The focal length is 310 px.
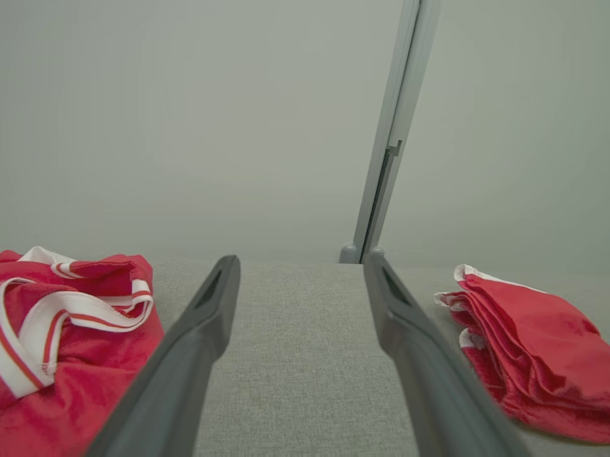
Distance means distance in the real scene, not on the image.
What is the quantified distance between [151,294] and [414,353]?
19.6cm

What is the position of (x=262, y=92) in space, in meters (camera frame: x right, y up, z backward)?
(-0.082, 0.262, -0.612)

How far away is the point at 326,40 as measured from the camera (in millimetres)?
586

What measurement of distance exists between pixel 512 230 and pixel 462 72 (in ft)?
1.374

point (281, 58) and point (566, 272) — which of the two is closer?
point (281, 58)

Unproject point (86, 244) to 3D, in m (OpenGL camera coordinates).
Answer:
(-0.493, -0.035, -0.700)

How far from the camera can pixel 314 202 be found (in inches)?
28.29

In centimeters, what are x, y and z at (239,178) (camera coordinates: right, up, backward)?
(-14.0, 10.8, -67.6)

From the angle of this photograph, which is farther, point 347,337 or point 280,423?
point 347,337

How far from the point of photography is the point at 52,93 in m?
0.568

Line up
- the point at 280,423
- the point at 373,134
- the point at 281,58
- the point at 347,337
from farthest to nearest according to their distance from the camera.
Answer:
the point at 373,134 > the point at 281,58 > the point at 347,337 > the point at 280,423

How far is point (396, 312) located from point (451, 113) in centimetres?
70.3

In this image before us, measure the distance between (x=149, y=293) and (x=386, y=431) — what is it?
193 mm

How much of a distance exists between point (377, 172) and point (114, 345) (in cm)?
61.4

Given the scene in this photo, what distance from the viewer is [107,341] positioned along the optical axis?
0.211m

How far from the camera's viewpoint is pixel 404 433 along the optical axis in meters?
0.210

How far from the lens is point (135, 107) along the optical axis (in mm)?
596

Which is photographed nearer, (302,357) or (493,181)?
(302,357)

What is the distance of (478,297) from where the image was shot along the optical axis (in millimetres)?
289

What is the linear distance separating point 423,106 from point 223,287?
2.245ft

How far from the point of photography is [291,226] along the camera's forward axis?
2.419 ft

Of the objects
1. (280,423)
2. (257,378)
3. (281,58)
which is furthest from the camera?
(281,58)

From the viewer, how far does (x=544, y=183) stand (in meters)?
0.741
